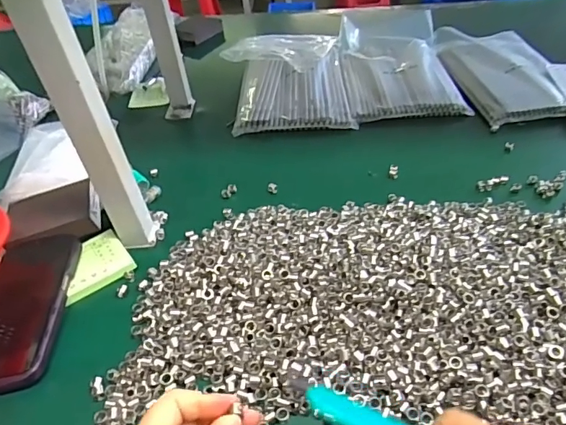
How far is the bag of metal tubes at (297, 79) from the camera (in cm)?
77.1
